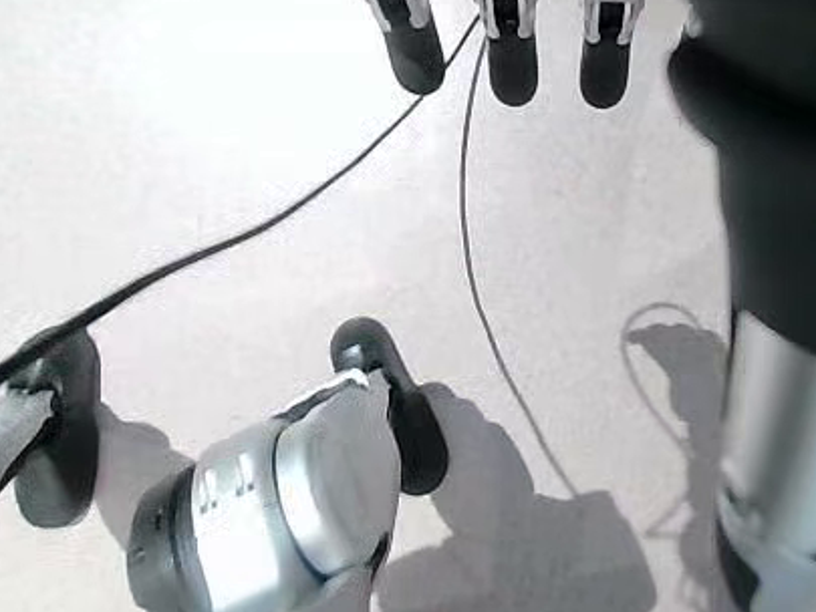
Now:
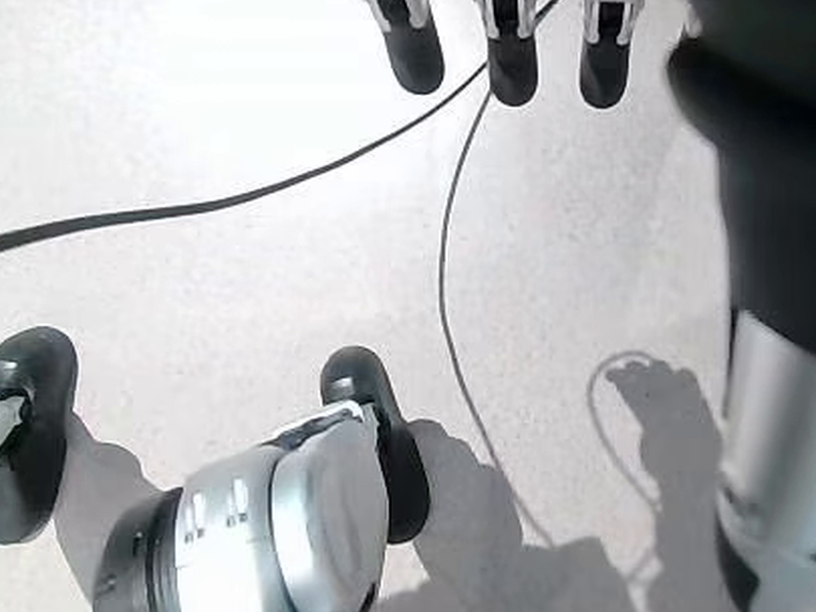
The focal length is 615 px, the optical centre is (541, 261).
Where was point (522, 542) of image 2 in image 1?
[537, 485]
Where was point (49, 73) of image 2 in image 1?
[33, 78]
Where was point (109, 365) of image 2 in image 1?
[130, 354]
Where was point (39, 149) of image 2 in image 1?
[34, 154]
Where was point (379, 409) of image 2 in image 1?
[389, 374]
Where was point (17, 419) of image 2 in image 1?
[48, 411]
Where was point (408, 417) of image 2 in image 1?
[417, 380]
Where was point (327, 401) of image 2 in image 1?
[337, 369]
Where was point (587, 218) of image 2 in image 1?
[571, 175]
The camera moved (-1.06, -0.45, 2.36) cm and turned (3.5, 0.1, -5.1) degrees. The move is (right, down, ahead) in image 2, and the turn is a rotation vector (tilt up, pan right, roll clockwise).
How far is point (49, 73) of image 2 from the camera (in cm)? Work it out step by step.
Match in image 1: (33, 78)
Lens distortion: too large to triangulate
Depth ≈ 61.4 cm
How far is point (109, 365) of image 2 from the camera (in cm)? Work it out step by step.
Match in image 1: (130, 354)
Lens distortion: too large to triangulate
Depth ≈ 61.3 cm
